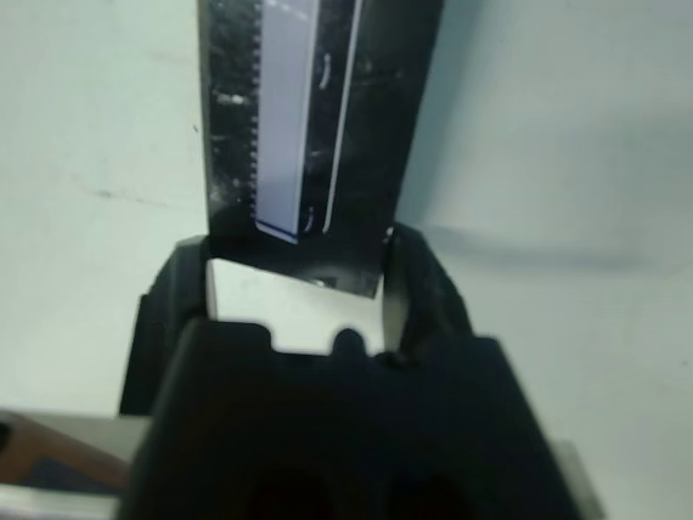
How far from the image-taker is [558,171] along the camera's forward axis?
0.115 meters

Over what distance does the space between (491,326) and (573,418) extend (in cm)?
6.0

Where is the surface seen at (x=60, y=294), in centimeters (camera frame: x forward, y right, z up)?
(17.4, -14.6, -1.8)

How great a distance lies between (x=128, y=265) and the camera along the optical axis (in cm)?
15.8

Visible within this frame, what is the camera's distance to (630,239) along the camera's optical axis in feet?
0.399

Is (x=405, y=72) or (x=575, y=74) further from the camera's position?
(x=575, y=74)

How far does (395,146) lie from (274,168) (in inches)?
1.26

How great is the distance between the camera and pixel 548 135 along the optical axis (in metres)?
0.110

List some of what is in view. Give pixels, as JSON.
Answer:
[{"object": "lid", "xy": [306, 114]}]

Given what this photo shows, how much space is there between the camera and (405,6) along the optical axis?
76mm

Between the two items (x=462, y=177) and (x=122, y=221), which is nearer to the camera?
(x=462, y=177)

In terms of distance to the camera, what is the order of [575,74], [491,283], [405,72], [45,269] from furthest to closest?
[45,269] → [491,283] → [575,74] → [405,72]

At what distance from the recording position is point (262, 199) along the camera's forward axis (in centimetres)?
9.9

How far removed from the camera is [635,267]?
0.125m

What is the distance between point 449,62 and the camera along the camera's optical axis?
0.350 ft

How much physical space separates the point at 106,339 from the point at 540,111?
0.707 feet

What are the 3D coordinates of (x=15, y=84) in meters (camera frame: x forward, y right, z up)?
(0.128, -0.128, 0.068)
